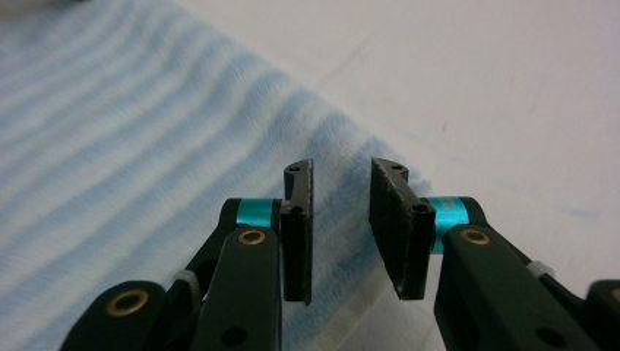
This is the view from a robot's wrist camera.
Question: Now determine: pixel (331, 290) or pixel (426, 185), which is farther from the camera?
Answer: pixel (426, 185)

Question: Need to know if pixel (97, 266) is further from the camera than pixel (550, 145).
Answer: nope

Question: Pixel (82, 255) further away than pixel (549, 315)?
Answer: yep

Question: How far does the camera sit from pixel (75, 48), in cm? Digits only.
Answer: 20.5

